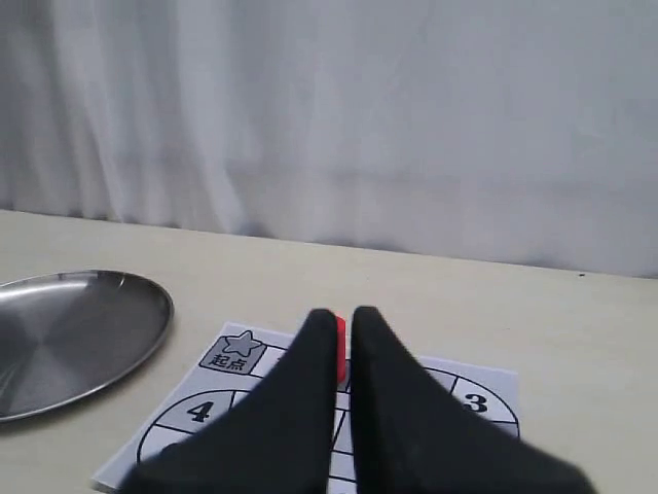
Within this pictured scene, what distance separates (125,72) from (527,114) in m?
0.544

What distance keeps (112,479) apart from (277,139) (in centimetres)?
46.4

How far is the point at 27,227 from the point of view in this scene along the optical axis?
2.644 ft

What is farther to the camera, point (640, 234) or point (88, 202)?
point (88, 202)

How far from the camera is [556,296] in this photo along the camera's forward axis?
609mm

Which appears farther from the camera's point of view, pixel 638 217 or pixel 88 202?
pixel 88 202

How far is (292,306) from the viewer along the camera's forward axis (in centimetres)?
58.8

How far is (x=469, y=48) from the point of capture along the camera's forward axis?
599 millimetres

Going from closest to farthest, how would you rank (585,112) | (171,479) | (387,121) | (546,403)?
(171,479), (546,403), (585,112), (387,121)

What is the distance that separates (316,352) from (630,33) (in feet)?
1.997

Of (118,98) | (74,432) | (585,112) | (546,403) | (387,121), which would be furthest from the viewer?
(118,98)

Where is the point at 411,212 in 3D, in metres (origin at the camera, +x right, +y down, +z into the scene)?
(0.116, -0.019, 0.699)

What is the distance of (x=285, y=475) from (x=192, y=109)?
2.370ft

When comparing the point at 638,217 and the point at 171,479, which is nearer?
the point at 171,479

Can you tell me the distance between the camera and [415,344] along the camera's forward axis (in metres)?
0.520

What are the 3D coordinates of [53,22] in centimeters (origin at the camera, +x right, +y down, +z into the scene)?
(-38.5, -28.7, 72.0)

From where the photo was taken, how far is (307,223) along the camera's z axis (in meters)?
0.751

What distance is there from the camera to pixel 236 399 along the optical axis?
44.4cm

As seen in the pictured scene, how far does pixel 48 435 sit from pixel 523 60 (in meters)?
0.600

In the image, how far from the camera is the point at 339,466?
1.247ft

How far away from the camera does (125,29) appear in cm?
69.7

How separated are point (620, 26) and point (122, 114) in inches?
25.67

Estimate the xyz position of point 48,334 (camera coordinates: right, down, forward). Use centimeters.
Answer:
(-29.0, 11.3, 53.3)
